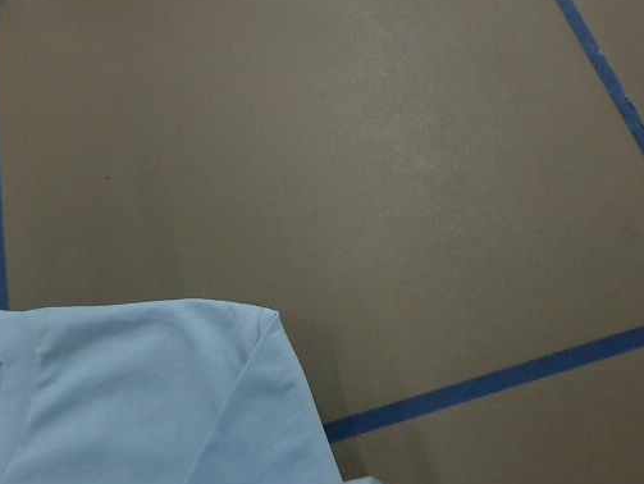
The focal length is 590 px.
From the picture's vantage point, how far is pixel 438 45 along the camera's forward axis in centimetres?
39.2

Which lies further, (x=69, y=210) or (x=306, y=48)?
(x=306, y=48)

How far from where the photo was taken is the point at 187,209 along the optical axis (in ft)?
1.201

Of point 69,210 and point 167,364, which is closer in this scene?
point 167,364

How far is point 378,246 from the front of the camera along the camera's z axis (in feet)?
1.139

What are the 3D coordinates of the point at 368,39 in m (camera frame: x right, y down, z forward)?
(0.032, -0.139, 0.399)

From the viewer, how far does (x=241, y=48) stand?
40.6 centimetres

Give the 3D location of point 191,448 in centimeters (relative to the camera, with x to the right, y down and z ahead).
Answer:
(-6.9, 10.8, 31.6)

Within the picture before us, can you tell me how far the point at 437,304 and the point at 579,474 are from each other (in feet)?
0.352

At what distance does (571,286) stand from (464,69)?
154mm

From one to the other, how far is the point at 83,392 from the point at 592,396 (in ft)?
0.891

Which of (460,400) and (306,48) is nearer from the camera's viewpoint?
(460,400)

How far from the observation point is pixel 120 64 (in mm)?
409

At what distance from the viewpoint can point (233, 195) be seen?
14.44 inches

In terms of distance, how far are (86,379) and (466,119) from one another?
273 mm

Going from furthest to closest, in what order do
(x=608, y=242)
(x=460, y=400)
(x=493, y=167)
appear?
(x=493, y=167) > (x=608, y=242) > (x=460, y=400)

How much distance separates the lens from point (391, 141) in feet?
1.215

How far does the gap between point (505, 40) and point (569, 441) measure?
0.819 ft

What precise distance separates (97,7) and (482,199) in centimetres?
31.0

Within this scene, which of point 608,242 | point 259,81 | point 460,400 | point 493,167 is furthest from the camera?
point 259,81

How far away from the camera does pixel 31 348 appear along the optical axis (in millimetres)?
342

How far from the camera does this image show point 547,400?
31.0 centimetres

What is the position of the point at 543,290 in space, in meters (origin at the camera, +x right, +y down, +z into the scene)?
(0.122, 0.026, 0.330)
